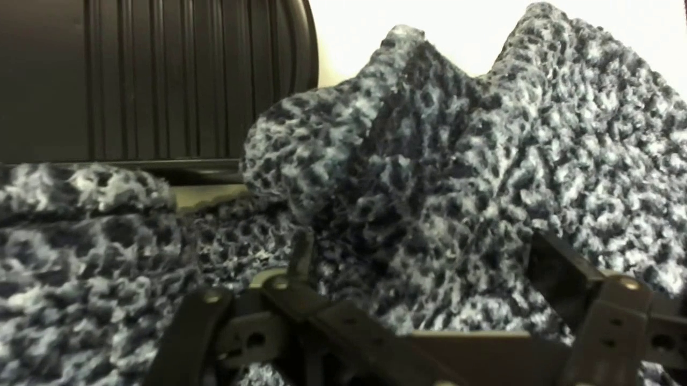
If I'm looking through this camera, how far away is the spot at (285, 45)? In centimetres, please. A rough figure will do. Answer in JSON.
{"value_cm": 25}
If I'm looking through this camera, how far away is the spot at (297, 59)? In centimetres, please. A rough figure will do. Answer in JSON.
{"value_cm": 24}
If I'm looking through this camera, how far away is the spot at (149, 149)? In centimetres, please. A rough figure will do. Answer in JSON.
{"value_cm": 24}
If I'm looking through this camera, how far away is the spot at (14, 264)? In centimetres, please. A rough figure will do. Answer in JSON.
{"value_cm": 13}
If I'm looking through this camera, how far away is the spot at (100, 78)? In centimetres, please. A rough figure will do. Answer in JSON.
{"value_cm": 23}
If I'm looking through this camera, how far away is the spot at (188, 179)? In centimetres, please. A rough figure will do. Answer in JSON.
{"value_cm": 23}
